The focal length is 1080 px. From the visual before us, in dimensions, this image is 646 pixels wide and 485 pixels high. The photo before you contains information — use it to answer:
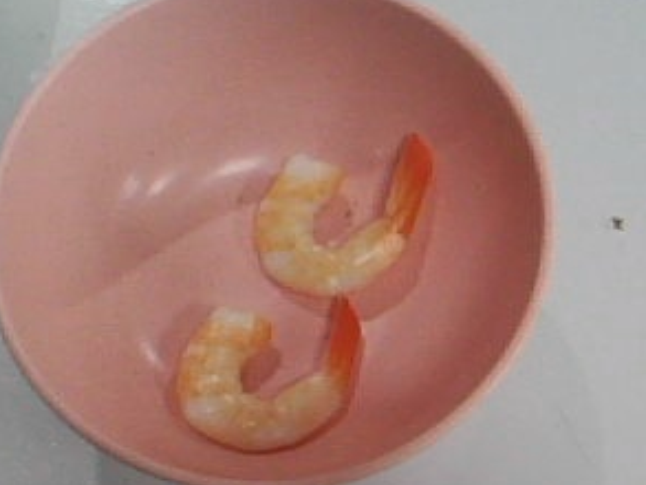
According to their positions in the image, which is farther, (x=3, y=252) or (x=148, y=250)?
(x=148, y=250)

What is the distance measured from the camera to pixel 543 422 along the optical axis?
0.30 m

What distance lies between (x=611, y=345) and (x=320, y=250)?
0.09 m

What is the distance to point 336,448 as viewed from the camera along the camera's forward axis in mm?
262

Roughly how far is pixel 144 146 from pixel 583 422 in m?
0.14

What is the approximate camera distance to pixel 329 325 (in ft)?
0.97

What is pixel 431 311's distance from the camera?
0.29m

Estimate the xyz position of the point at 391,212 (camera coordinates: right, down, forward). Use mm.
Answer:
(19, -8, 304)

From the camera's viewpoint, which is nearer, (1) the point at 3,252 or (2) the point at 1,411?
(1) the point at 3,252

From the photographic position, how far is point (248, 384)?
0.29m

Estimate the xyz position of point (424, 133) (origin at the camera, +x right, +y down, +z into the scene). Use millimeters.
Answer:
(27, -29, 299)

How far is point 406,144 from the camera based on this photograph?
0.995ft

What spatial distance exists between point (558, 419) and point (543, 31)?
0.406 feet

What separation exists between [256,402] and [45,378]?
6.0 centimetres

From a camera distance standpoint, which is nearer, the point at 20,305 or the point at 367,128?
the point at 20,305

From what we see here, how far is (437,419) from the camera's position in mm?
237

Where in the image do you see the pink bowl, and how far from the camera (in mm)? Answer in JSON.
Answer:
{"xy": [87, 100], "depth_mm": 280}

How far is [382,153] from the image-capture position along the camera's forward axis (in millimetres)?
308
